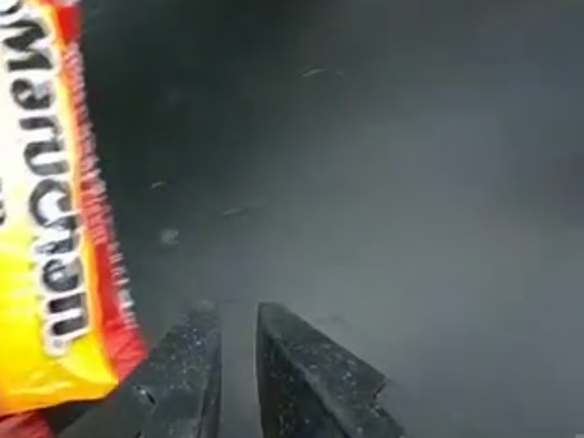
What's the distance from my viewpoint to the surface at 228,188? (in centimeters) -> 20 centimeters.
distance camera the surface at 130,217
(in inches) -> 7 inches.
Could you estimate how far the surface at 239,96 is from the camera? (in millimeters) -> 206 millimeters.
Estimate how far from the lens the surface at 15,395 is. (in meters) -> 0.14 meters.
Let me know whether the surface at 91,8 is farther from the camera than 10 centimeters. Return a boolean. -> True
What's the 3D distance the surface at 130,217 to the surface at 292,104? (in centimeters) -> 7 centimeters.
